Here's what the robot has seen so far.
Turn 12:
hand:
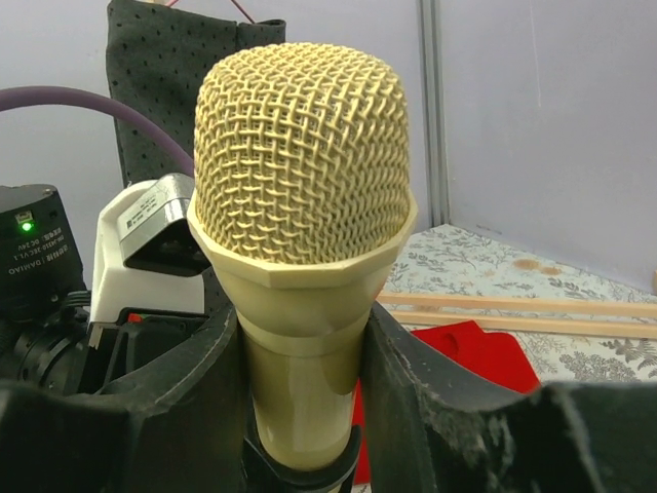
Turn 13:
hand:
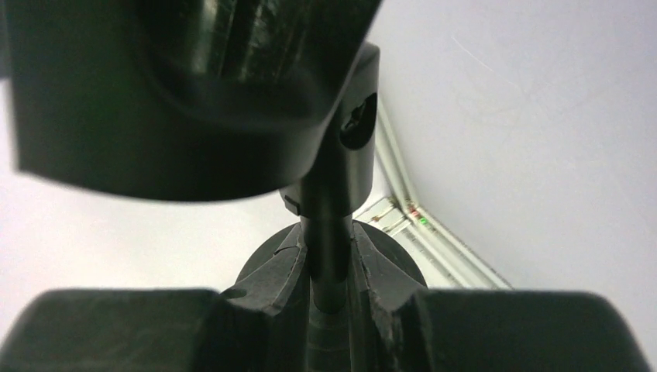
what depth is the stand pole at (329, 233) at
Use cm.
approx. 10.3 cm
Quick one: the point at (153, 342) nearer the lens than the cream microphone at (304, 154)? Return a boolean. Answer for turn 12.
false
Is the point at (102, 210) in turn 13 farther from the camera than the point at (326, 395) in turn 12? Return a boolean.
true
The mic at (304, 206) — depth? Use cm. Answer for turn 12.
approx. 8.2 cm
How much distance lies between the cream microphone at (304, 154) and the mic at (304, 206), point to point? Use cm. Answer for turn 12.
approx. 0.9 cm
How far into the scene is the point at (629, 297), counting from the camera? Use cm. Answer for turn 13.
approx. 22.7 cm
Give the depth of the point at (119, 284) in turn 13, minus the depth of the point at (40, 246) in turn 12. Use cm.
21.2 cm
